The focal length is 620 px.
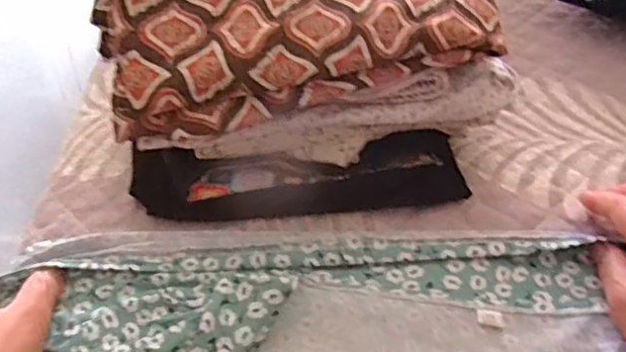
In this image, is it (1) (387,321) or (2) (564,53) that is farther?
(2) (564,53)

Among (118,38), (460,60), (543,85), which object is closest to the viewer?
(118,38)

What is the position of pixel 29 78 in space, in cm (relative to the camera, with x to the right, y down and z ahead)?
(-57.0, -19.4, 118.3)

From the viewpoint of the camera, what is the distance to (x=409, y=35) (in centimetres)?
37.3

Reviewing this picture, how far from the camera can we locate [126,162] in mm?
448

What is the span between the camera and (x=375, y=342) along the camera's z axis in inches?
14.06

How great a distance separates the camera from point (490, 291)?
38.5 cm

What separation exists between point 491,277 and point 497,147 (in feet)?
0.393

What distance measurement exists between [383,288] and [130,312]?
148 millimetres

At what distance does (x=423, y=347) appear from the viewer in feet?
1.170

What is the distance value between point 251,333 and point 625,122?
0.339m

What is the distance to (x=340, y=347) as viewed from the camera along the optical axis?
353mm

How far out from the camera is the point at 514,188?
0.443 m

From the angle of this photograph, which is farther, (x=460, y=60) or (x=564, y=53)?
(x=564, y=53)

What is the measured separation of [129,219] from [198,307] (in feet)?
0.324

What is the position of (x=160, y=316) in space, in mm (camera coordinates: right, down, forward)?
(-87, 79, 352)

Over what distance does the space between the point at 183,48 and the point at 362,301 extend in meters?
0.181

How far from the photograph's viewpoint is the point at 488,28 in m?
0.399

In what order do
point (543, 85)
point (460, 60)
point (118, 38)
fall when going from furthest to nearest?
point (543, 85)
point (460, 60)
point (118, 38)

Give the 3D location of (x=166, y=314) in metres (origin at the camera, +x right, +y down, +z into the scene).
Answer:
(-0.083, 0.078, 0.353)

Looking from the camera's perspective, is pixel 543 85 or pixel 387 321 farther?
pixel 543 85

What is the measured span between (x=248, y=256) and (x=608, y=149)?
280mm

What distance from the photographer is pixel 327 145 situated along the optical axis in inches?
16.17
